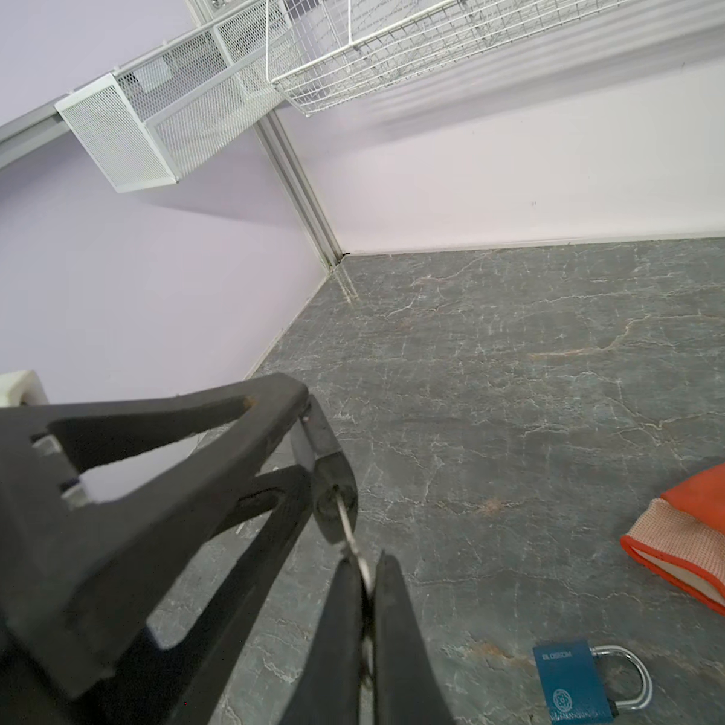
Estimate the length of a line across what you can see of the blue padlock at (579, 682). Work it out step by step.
Actual size ~ 6.3 cm
Edge pixels: (542, 687), (649, 675)
Size in the image = sqrt((649 - 542)**2 + (687 - 675)**2) = 108 px
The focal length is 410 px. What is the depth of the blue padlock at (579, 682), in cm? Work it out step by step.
Depth = focal length * actual size / size in the image = 410 * 6.3 / 108 = 23.9 cm
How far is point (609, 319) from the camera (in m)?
0.435
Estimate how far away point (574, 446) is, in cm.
36.0
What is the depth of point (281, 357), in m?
0.645
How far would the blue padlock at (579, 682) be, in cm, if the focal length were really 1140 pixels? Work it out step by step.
Depth = focal length * actual size / size in the image = 1140 * 6.3 / 108 = 66.5 cm
